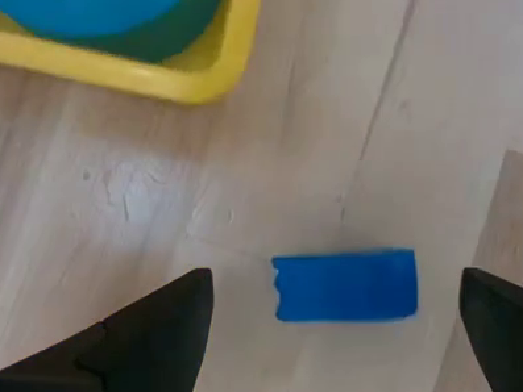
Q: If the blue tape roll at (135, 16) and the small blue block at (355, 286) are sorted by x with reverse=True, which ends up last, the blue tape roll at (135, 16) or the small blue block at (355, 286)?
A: The blue tape roll.
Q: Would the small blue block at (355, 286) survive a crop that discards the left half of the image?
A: Yes.
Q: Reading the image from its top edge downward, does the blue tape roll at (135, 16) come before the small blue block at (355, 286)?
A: Yes.
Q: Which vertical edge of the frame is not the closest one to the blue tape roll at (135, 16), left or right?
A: Right.
